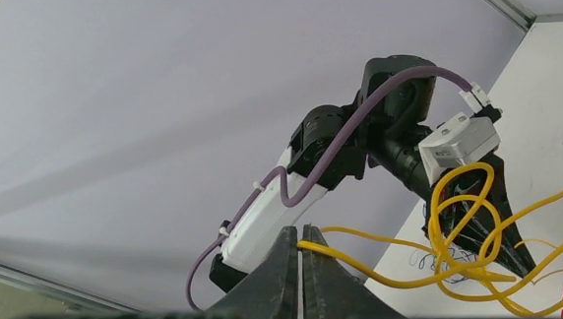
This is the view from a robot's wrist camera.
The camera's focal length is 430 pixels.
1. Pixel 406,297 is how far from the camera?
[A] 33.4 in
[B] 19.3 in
A
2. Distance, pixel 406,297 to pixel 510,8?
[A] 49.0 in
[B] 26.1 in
B
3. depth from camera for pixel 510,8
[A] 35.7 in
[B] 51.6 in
A
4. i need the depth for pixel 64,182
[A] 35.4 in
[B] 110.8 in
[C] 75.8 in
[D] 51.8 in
A
